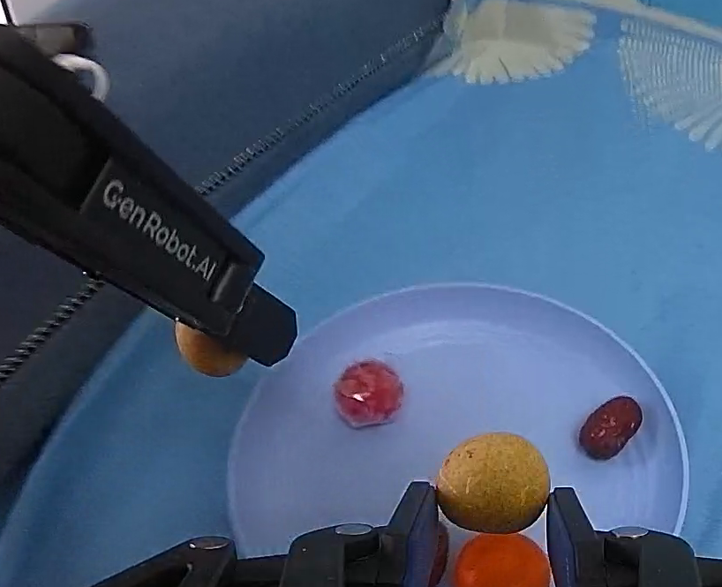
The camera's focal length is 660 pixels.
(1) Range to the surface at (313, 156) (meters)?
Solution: 0.457 m
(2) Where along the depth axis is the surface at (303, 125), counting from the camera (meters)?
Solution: 0.472 m
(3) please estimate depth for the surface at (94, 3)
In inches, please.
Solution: 15.0 in
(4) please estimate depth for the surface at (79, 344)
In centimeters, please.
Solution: 34.0 cm
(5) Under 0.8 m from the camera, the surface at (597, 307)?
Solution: Yes
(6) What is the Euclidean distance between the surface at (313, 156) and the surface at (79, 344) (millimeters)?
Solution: 207 mm
